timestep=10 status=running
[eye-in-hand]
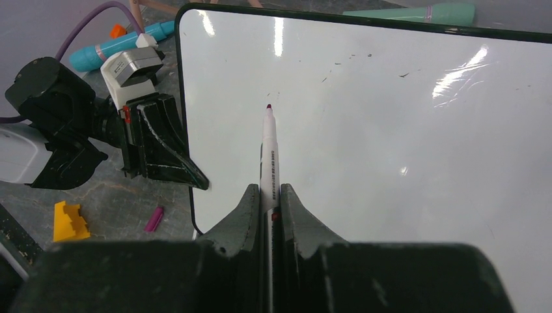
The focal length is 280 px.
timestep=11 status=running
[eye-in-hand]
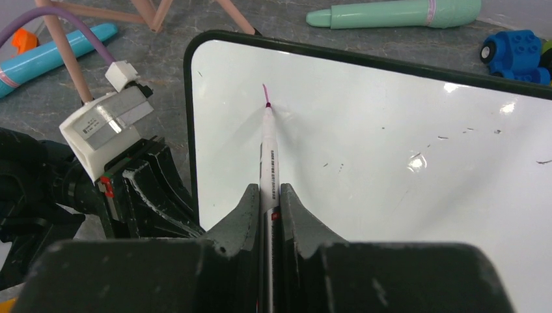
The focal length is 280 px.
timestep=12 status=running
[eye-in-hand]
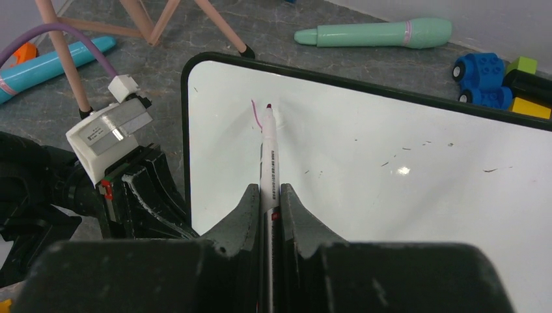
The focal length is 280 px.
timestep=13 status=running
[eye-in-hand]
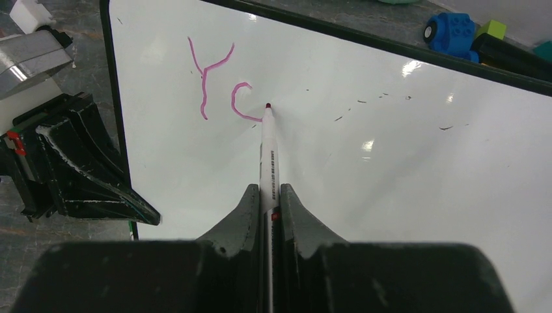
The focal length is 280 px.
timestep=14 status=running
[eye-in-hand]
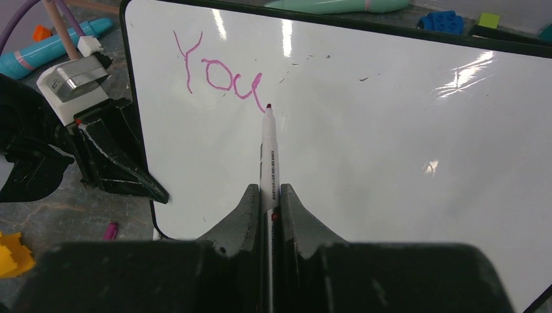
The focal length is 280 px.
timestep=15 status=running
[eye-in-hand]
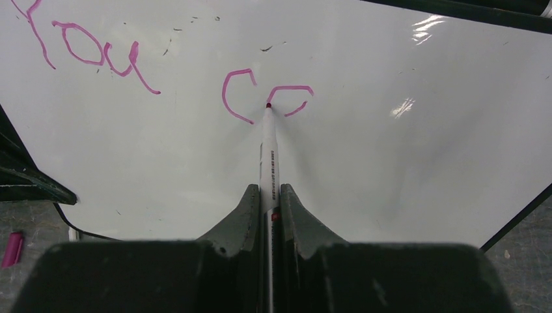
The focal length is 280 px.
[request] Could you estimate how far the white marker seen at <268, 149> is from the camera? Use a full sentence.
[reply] Seen from the camera, the white marker seen at <268, 149> lies at a depth of 14.7 centimeters.
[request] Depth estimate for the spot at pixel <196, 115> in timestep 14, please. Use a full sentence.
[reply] The camera's distance to the spot at pixel <196, 115> in timestep 14 comes out to 28.2 centimeters.
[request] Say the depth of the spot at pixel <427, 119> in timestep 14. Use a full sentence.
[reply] The camera depth at the spot at pixel <427, 119> in timestep 14 is 20.4 centimeters.
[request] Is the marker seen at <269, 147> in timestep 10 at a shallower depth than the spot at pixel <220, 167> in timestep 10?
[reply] Yes
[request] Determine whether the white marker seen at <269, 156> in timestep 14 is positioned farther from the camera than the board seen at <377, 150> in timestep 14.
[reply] No
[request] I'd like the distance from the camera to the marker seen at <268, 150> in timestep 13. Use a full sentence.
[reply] Measured from the camera, the marker seen at <268, 150> in timestep 13 is 14.4 centimeters away.
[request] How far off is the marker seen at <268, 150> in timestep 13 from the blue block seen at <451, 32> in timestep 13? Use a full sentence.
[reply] The straight-line distance between the blue block seen at <451, 32> in timestep 13 and the marker seen at <268, 150> in timestep 13 is 38.3 centimeters.
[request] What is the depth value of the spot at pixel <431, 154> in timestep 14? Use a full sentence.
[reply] Along the camera's viewing axis, the spot at pixel <431, 154> in timestep 14 is 21.4 centimeters out.
